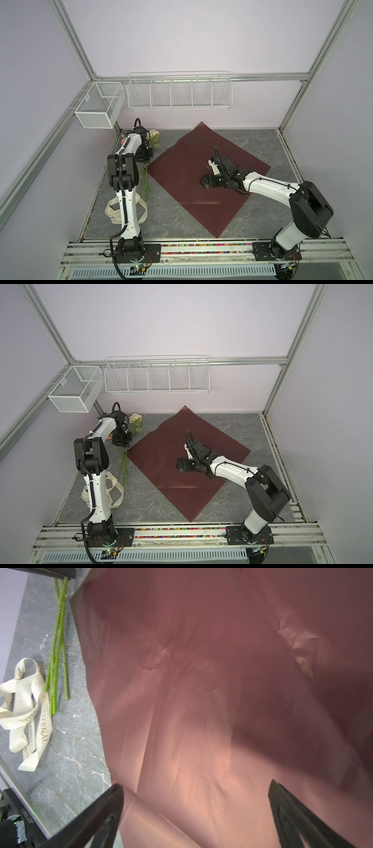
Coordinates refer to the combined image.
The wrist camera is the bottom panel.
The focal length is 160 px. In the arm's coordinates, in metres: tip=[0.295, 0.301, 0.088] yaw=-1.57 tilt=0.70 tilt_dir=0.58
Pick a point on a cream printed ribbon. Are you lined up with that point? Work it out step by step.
Cream printed ribbon: at (23, 704)
Where the gripper would land if lowered vertically: (223, 762)
Gap right in the image ≈ -0.400 m
Gap up in the image ≈ 0.070 m
Image right, in the arm's axes = (cos(yaw), sin(yaw)) = (cos(-1.57), sin(-1.57)) = (0.001, -1.000)
Image up, in the arm's axes = (-sin(yaw), cos(yaw)) = (1.000, 0.001)
Move = gap right · image right + gap up · image up = -0.400 · (0.001, -1.000) + 0.070 · (1.000, 0.001) = (0.070, 0.400) m
New position = tip + move = (0.295, 0.301) + (0.070, 0.400) = (0.365, 0.701) m
Distance to move = √(0.070² + 0.400²) = 0.406 m
Lined up (within 0.02 m)? 0.406 ≥ 0.02, so no
